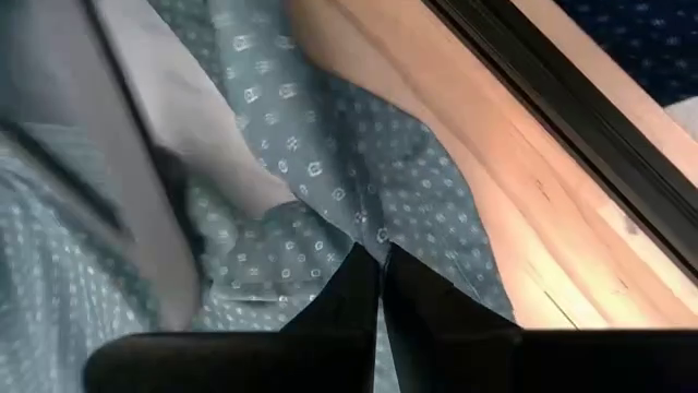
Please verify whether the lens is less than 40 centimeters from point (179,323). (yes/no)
Yes.
